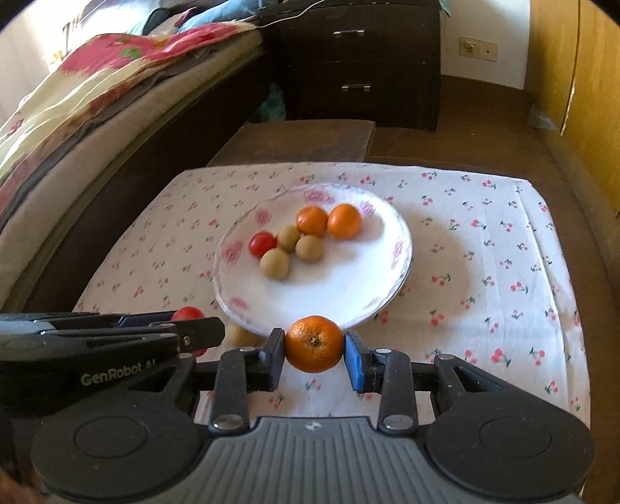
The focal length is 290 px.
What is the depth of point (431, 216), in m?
0.296
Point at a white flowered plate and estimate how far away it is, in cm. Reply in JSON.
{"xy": [349, 286], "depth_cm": 25.5}
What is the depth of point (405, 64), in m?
0.670
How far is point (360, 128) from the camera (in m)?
0.445
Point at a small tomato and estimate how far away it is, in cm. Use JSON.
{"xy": [262, 244], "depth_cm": 27.5}
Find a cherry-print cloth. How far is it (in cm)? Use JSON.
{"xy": [484, 252], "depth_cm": 25.3}
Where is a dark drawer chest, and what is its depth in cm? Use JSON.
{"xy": [360, 58], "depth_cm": 69.6}
